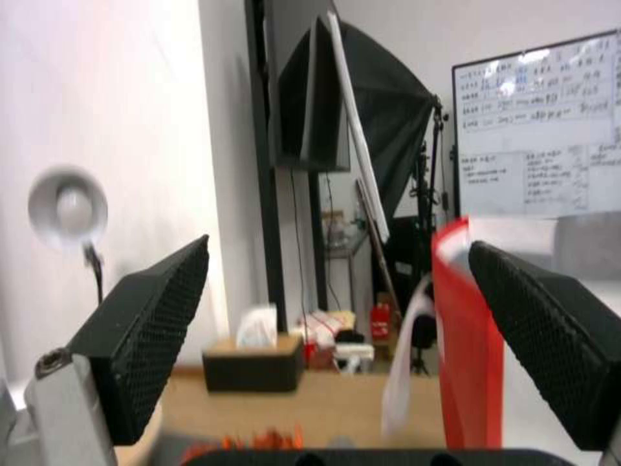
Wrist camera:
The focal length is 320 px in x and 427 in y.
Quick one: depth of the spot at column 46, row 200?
57.9 cm
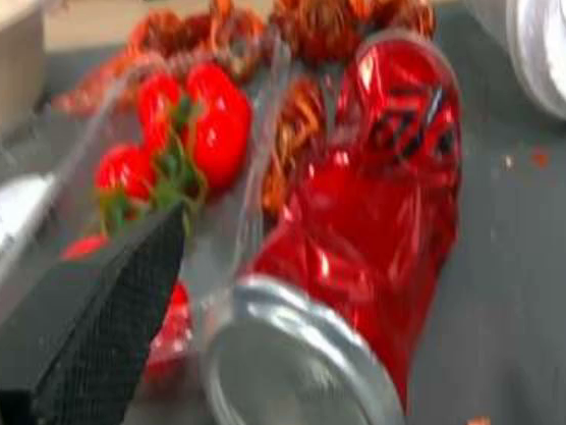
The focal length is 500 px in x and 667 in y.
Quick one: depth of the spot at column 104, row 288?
9.4 cm
